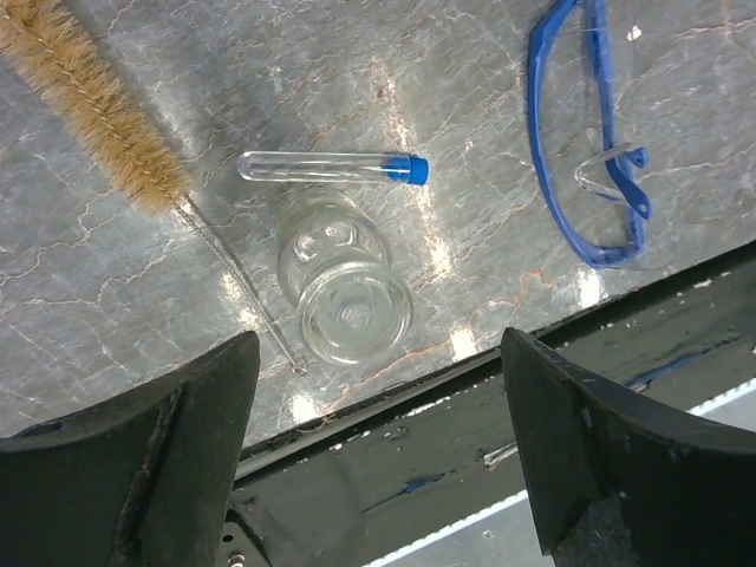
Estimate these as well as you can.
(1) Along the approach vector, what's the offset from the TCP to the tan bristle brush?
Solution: 8.0 centimetres
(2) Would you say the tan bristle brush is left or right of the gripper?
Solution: Left
